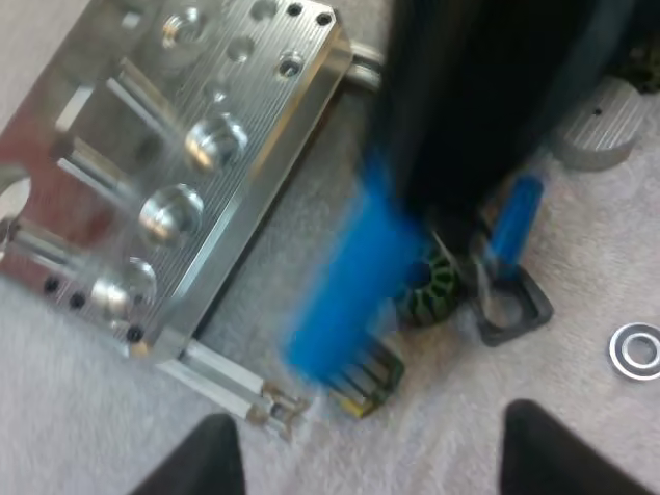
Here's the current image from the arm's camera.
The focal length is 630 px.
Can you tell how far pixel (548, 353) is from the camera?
0.343 m.
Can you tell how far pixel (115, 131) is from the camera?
0.408 m.
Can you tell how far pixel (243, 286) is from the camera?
0.414 m.
